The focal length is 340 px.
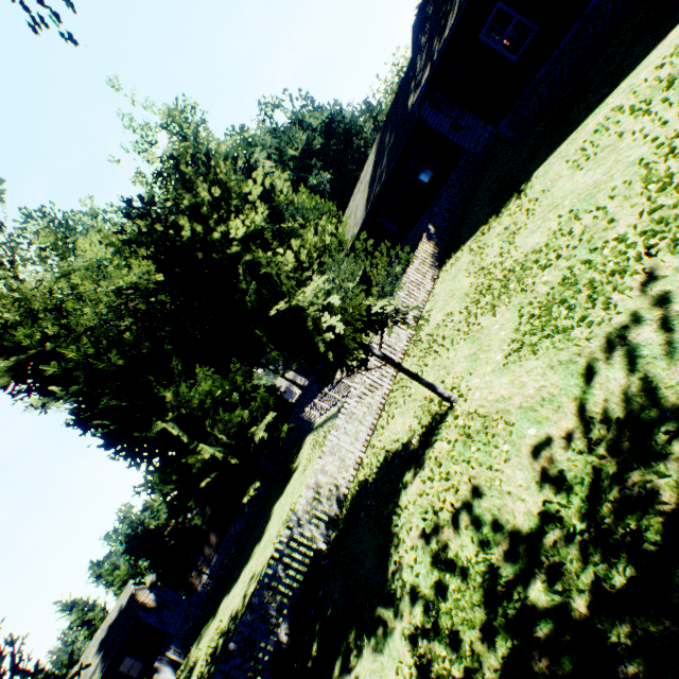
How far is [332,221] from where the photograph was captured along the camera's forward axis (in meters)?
29.2

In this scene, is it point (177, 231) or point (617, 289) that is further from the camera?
point (177, 231)

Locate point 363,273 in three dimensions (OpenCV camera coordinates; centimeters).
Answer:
(207, -575, 2945)

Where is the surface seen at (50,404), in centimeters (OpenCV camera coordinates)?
(-1698, 383, 1994)

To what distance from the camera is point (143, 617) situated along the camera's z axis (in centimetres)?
2734

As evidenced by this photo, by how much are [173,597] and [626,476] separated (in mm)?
44403

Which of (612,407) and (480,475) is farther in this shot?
(480,475)

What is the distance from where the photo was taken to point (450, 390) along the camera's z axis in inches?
295

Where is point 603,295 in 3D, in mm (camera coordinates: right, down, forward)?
(3683, -615, 4742)

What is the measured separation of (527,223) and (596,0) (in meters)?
7.92

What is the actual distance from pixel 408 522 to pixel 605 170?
7.67m

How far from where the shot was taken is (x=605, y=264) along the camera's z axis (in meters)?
5.05

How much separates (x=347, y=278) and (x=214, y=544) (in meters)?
35.8

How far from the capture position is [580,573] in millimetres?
3332

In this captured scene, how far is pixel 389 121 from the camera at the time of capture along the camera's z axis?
892 inches

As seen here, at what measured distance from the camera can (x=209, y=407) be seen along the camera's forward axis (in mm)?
21094

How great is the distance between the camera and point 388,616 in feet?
19.1

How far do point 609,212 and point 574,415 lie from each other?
362 cm

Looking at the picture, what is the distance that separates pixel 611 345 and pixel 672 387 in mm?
874

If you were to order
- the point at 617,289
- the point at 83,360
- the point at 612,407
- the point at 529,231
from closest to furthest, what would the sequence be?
1. the point at 612,407
2. the point at 617,289
3. the point at 529,231
4. the point at 83,360

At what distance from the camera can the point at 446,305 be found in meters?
11.3

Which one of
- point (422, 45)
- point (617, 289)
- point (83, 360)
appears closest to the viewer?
point (617, 289)
